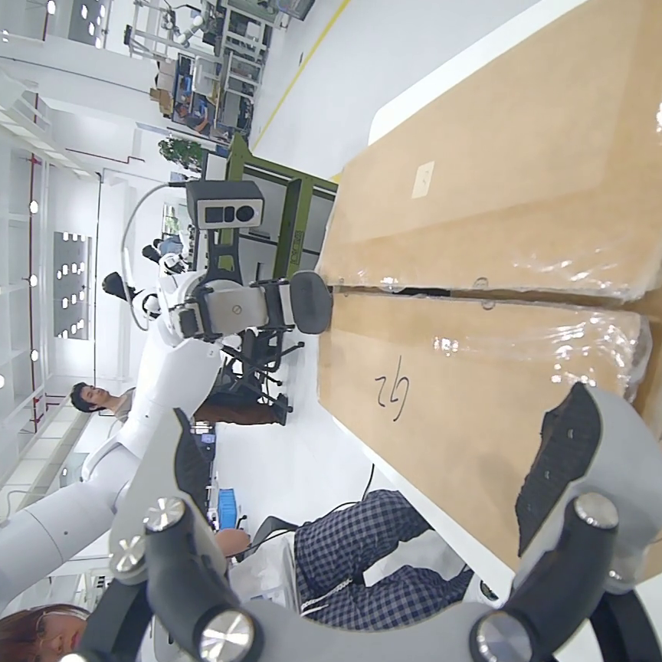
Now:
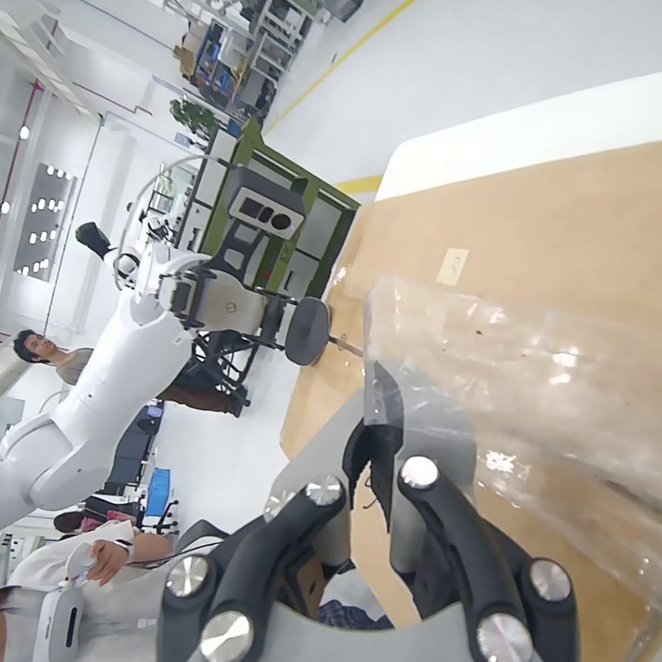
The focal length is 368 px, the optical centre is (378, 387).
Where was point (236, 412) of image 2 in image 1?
[281, 420]
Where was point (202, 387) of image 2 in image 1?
[245, 402]
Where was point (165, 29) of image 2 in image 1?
[137, 75]
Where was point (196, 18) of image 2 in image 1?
[163, 56]
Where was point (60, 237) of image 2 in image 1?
[88, 296]
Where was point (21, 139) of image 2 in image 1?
[32, 213]
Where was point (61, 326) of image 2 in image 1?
[109, 378]
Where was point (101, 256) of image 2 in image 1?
[129, 302]
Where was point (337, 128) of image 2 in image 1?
[318, 126]
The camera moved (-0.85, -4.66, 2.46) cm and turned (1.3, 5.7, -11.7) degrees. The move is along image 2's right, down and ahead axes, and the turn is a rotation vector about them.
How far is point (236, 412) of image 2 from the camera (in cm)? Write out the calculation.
Same point in image 1: (281, 420)
Lens distortion: small
With the camera's turn undone = (281, 420) rotated by (-1.3, -5.7, 11.7) degrees = (235, 405)
Parallax in y = 405 - 412 = -7 px, too small to triangulate
Depth ≈ 314.2 cm
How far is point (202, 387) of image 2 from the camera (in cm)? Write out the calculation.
Same point in image 1: (245, 402)
Lens distortion: small
With the camera's turn undone = (245, 402) rotated by (-1.3, -5.7, 11.7) degrees = (201, 379)
Parallax in y = 379 - 387 = -8 px, too small to triangulate
Depth ≈ 288.1 cm
